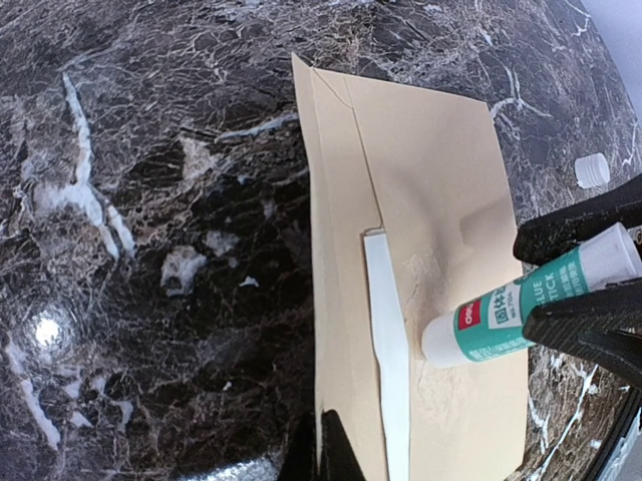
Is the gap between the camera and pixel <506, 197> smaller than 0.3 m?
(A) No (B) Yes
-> (B) Yes
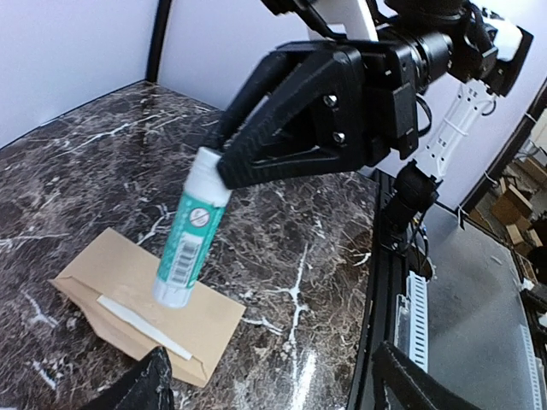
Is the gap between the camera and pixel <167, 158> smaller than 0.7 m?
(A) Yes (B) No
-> (A) Yes
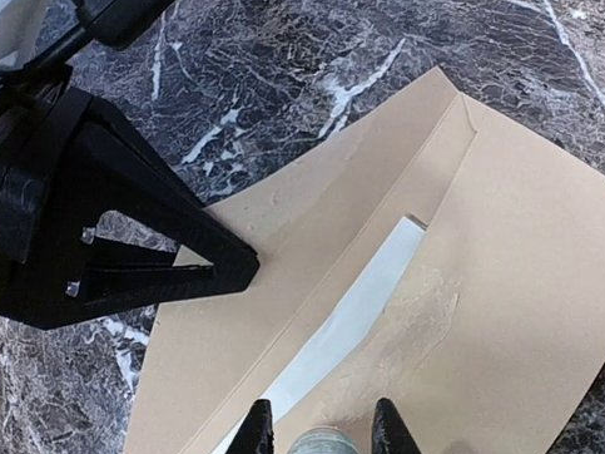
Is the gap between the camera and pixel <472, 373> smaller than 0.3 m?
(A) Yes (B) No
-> (A) Yes
